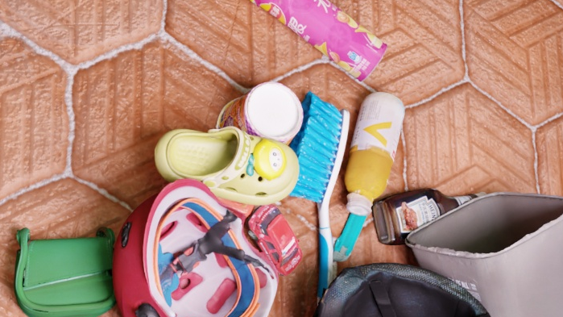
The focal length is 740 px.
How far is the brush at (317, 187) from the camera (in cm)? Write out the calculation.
Opposite edges: (337, 108), (318, 297)
Real span across the line of sight: about 27.6 cm
Span in the image = sqrt((337 - 318)^2 + (297 - 108)^2) = 190 px
Depth = focal length * real span / span in the image = 740 * 27.6 / 190 = 107.5 cm
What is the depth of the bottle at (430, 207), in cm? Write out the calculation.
Opposite edges: (374, 219), (484, 194)
Real span across the line of sight: about 17.4 cm
Span in the image = sqrt((484 - 374)^2 + (219 - 194)^2) = 113 px
Depth = focal length * real span / span in the image = 740 * 17.4 / 113 = 113.9 cm
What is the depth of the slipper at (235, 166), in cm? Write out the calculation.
Opposite edges: (158, 141), (295, 185)
Real span across the line of sight: about 18.3 cm
Span in the image = sqrt((295 - 158)^2 + (185 - 141)^2) = 144 px
Depth = focal length * real span / span in the image = 740 * 18.3 / 144 = 94.0 cm
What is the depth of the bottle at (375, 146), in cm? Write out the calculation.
Opposite edges: (387, 92), (355, 214)
Real span across the line of sight: about 18.8 cm
Span in the image = sqrt((387 - 355)^2 + (214 - 92)^2) = 126 px
Depth = focal length * real span / span in the image = 740 * 18.8 / 126 = 110.4 cm
